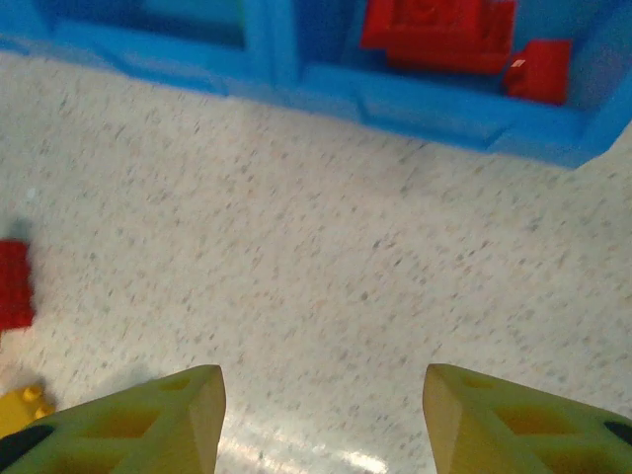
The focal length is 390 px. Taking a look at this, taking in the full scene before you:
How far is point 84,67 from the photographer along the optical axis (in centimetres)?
28.2

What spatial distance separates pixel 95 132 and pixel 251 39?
0.536 ft

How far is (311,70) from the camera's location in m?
0.185

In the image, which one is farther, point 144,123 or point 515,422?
point 144,123

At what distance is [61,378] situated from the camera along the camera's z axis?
264mm

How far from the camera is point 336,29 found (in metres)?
0.214

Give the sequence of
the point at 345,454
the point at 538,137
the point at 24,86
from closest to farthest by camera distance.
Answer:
the point at 538,137, the point at 345,454, the point at 24,86

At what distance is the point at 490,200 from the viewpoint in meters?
0.220

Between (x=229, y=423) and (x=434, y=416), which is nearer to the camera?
(x=434, y=416)

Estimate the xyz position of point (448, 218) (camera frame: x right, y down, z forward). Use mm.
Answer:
(76, -13, 224)

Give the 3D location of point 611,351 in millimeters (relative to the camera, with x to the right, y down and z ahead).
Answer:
(155, 58, 202)

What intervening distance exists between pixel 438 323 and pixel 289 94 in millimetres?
150

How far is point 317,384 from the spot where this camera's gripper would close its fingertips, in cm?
14.6

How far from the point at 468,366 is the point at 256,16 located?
207 millimetres

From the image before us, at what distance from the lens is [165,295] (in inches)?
10.00

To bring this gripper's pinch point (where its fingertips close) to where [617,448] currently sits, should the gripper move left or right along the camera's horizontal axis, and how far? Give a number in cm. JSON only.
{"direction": "right", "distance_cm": 4.2}

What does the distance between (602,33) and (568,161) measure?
0.059 meters

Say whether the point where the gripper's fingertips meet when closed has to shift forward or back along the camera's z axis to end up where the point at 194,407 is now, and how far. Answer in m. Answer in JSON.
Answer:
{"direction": "back", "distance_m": 0.020}

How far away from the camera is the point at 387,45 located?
0.205 m

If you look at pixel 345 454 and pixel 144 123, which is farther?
pixel 144 123

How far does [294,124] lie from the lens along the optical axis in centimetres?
24.7

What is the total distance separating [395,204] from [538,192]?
79 millimetres

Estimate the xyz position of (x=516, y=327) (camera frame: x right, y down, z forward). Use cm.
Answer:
(11.0, 4.8, 21.2)

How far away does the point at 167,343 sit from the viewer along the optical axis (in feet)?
0.823

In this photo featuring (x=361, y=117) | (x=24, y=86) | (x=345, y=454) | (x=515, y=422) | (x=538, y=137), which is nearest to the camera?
(x=515, y=422)

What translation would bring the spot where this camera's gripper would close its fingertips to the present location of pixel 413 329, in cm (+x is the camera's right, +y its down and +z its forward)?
(5.4, 1.6, 12.9)

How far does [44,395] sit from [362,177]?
0.861ft
